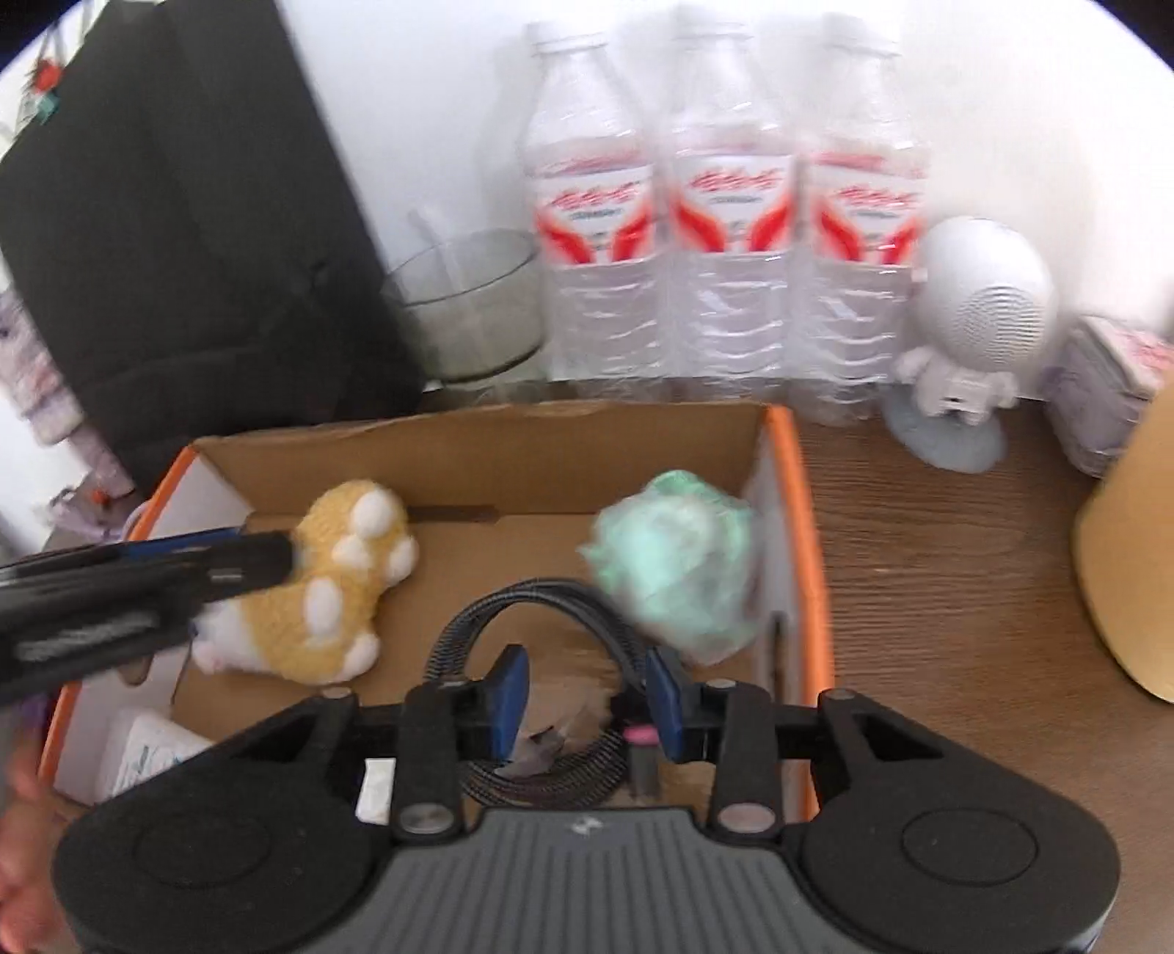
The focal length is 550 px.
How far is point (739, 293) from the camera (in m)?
0.23
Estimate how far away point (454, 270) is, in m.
0.27
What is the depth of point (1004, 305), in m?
0.18
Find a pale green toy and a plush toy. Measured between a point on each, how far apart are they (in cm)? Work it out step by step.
Pale green toy: pixel (674, 551), depth ~ 18.1 cm
Plush toy: pixel (307, 630), depth ~ 19.7 cm
Gap in the image plane ~ 14.6 cm
Depth gap = 19.7 - 18.1 = 1.6 cm
Total distance = sqrt(gap in the image plane**2 + depth gap**2) = sqrt(14.6**2 + 1.6**2) = 14.7 cm
